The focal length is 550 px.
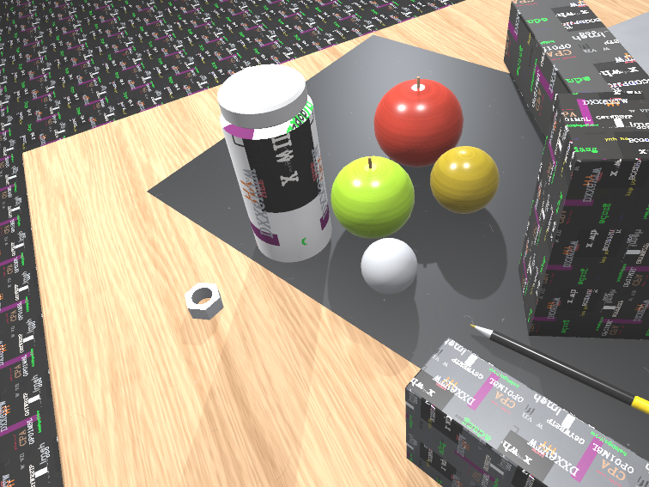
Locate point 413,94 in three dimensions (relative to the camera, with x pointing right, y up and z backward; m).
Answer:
(0.078, 0.131, -0.479)

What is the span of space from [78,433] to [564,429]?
12.17 inches

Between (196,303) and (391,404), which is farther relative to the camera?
(196,303)

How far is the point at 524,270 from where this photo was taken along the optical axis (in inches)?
15.93

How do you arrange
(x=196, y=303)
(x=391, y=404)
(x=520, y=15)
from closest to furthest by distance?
(x=391, y=404) < (x=196, y=303) < (x=520, y=15)

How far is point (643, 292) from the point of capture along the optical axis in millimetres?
340

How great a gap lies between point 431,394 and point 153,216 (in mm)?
347

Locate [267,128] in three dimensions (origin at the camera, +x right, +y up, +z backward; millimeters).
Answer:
(-38, 76, -363)

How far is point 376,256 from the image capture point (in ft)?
1.32

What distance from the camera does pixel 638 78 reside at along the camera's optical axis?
462 mm

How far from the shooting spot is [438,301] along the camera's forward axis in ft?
1.37

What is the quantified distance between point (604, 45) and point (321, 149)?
280 mm

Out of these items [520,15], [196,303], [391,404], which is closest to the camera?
[391,404]

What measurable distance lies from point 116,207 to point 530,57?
1.433 feet

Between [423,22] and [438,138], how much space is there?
0.32 m

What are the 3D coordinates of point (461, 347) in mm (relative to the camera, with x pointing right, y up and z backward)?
(71, -54, -286)

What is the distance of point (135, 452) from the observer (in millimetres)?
363

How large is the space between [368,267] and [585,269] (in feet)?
0.47

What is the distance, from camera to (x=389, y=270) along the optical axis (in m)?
0.40

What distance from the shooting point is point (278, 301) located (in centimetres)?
43.5

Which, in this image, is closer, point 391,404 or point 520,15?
point 391,404

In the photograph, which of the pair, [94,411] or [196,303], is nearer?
[94,411]

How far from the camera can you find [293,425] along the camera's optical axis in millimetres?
363
